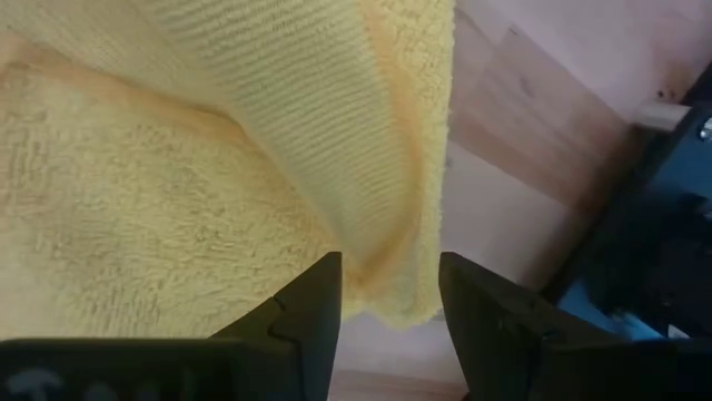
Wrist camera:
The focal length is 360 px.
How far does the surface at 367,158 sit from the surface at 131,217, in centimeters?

It's about 6.9 cm.

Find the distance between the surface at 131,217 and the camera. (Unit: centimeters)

10.1 cm from the camera.

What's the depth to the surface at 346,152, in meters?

0.105 m.

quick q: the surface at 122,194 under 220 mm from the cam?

yes

